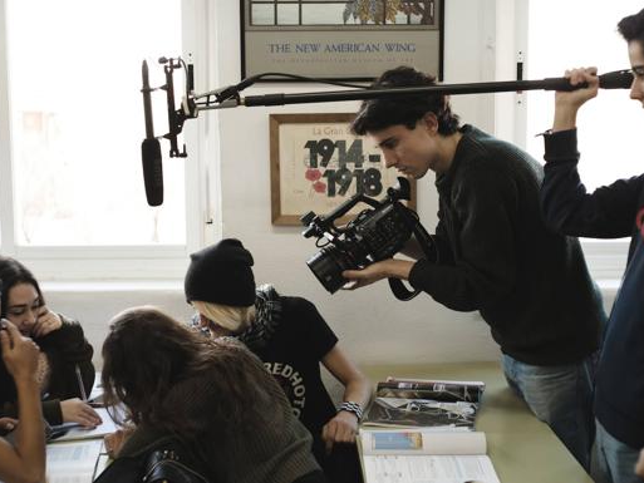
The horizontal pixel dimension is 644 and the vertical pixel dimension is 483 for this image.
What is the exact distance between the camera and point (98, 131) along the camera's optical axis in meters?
2.84

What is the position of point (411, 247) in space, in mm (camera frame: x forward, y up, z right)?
(2132, -16, 220)

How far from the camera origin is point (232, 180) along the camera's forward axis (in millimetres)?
2600

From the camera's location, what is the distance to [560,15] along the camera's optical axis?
2.75 metres

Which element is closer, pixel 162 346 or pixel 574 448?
pixel 162 346

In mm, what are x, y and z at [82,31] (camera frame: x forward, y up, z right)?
(2811, 690, -789)

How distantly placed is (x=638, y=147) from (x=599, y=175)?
0.15 meters

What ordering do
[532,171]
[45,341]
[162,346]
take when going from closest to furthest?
[162,346], [532,171], [45,341]

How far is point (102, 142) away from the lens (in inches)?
112

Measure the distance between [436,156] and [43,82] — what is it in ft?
5.03

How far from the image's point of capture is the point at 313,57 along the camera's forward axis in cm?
253

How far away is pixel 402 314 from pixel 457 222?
83cm

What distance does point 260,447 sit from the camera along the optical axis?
150 centimetres

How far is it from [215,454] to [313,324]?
0.79 metres

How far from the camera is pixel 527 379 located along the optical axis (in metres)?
1.96

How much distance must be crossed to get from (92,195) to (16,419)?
3.60 feet

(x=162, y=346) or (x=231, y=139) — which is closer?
(x=162, y=346)

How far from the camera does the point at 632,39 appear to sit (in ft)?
4.60

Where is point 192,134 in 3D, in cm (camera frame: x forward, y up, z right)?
(280, 35, -42)

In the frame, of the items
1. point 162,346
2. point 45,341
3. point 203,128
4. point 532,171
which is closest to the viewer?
point 162,346

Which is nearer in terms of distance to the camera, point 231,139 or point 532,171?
point 532,171

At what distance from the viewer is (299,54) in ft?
8.31

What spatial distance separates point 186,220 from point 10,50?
79 cm
